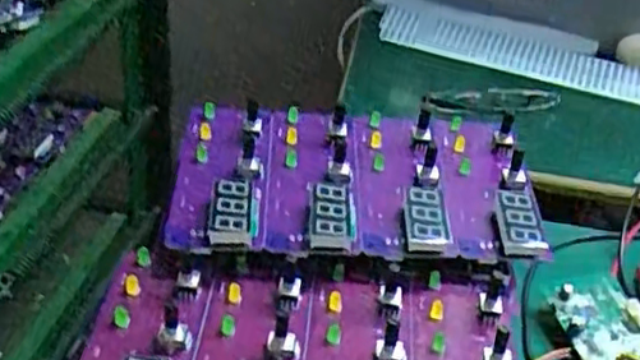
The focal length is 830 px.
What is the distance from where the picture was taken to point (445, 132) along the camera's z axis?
0.490 m

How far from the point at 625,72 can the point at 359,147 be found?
53.4cm

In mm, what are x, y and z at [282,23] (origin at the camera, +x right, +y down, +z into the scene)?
(-51, -216, 1156)

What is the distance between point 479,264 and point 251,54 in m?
0.871

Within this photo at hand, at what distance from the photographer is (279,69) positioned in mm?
1196

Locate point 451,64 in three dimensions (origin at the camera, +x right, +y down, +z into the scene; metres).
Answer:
(0.143, -0.125, 0.899)

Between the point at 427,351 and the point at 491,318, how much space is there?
0.036m

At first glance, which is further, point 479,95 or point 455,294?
point 479,95

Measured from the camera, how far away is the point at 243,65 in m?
1.251

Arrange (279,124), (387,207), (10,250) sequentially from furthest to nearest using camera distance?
1. (10,250)
2. (279,124)
3. (387,207)

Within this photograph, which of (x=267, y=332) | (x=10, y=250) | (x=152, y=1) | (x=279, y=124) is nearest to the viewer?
(x=267, y=332)

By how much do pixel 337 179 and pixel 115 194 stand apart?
629mm

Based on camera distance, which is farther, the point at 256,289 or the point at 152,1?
the point at 152,1

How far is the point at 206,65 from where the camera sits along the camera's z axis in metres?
1.289

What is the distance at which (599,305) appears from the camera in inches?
19.51

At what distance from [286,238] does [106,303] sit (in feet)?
0.292

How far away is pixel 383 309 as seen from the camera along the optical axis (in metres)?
0.390

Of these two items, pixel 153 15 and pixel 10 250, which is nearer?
pixel 10 250

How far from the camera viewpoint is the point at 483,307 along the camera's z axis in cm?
39.0

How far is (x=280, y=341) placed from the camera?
36.2 centimetres

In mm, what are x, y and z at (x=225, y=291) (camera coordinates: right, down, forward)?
(-45, 53, 396)

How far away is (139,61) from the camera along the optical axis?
0.927 metres

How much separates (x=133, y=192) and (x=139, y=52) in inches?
6.99
